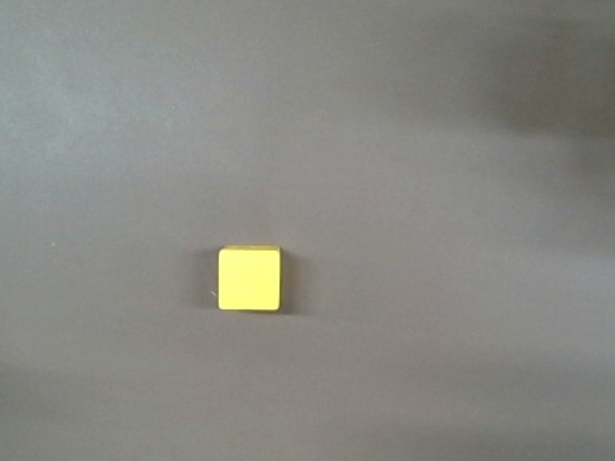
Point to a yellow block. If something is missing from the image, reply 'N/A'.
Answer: (248, 279)
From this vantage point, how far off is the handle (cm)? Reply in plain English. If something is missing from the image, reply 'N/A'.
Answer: N/A
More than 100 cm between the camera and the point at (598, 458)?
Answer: no
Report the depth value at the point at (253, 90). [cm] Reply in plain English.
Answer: 54 cm.
